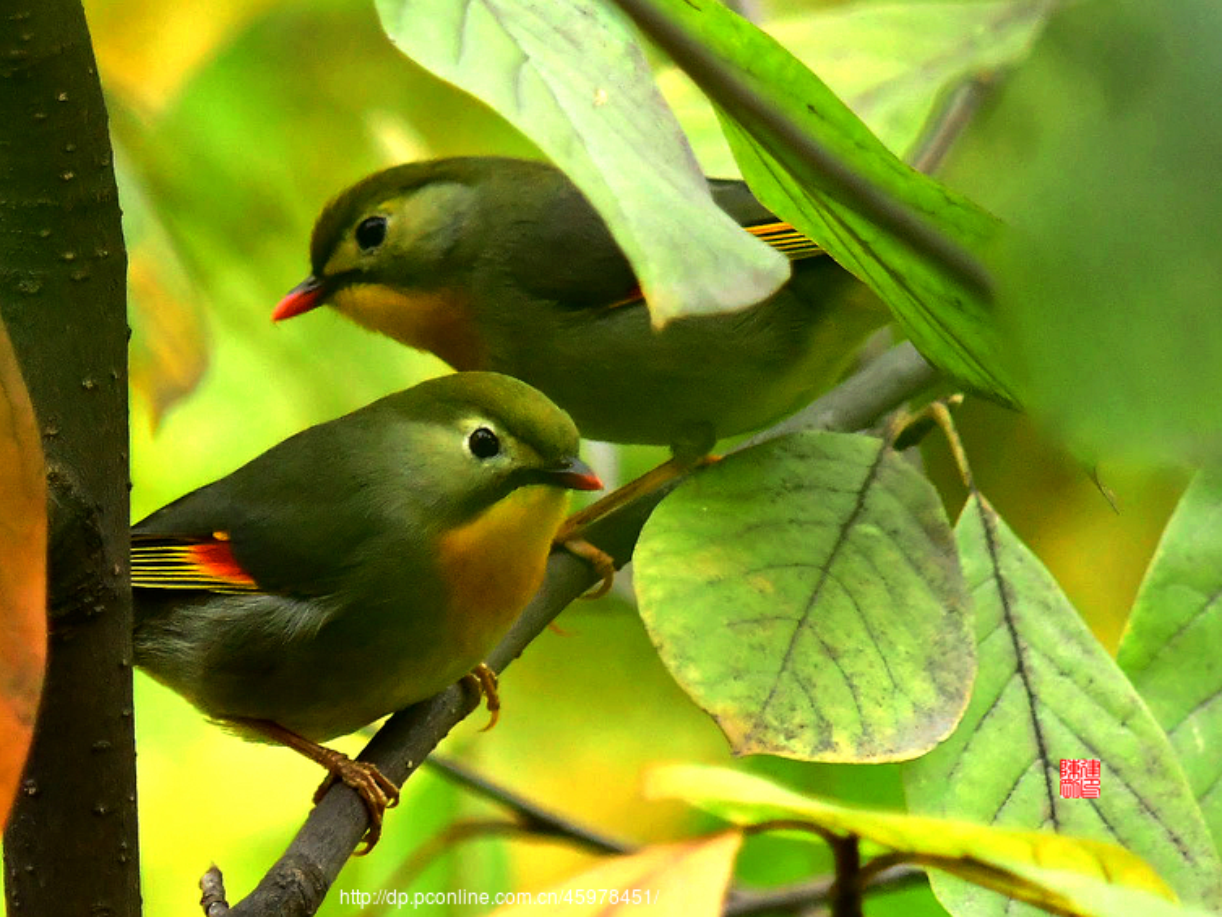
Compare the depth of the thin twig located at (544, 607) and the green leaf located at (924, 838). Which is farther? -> thin twig
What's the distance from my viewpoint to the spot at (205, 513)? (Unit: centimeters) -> 62.1
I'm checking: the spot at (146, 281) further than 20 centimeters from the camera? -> Yes
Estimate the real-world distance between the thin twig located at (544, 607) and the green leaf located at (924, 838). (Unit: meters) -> 0.218
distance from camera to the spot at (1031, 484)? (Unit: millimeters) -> 701
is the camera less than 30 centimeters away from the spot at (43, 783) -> No
